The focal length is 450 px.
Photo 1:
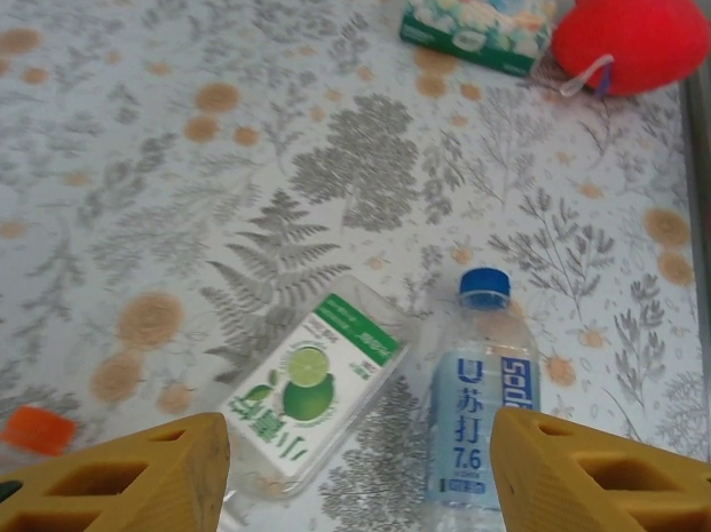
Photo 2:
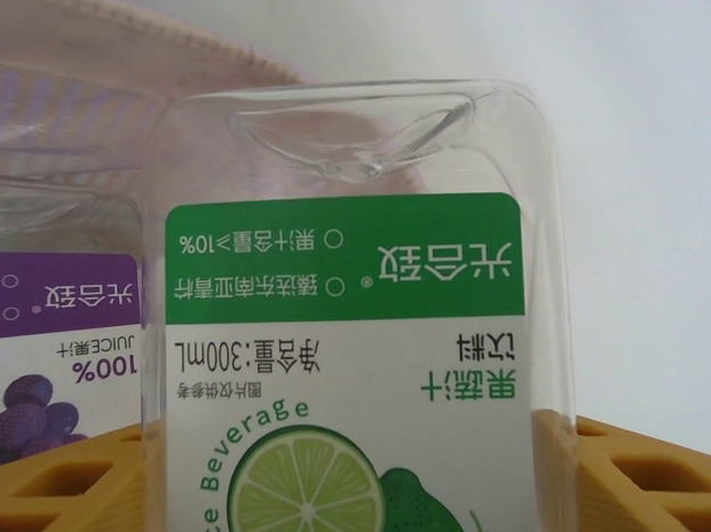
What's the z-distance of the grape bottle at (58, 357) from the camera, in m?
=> about 0.100 meters
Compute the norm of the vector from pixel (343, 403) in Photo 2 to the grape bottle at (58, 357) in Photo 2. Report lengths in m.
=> about 0.075 meters
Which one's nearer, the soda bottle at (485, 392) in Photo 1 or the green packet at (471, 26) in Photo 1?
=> the soda bottle
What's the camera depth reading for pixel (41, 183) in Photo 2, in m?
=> about 0.105 meters
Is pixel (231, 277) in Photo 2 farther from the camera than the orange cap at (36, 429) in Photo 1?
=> nope
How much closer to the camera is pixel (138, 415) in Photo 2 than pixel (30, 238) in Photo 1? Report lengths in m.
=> 0.207 meters
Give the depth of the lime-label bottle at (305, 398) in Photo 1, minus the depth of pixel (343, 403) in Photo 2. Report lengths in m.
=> 0.177 meters
